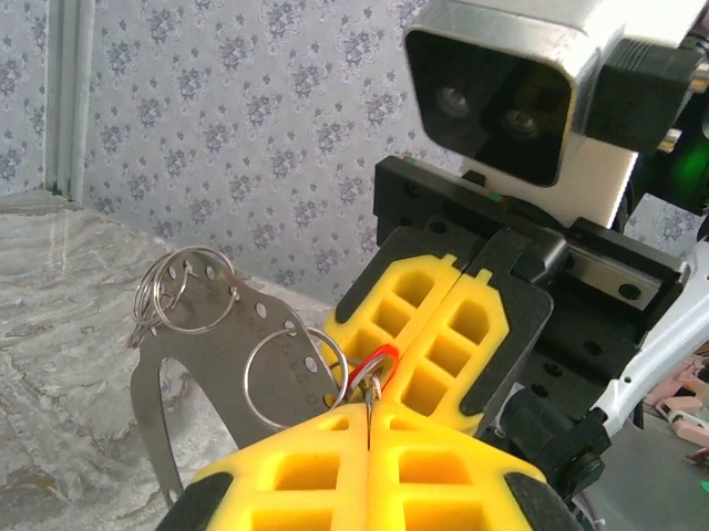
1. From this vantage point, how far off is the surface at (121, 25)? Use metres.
0.649 m.
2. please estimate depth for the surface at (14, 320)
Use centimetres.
It's roughly 44.3 cm from the lens.
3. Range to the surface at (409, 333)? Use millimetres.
About 121 mm.
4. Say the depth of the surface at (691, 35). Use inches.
Maybe 3.7 in.
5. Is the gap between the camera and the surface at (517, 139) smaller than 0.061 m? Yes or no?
No
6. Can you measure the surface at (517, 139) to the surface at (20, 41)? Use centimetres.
Around 77.0 cm.
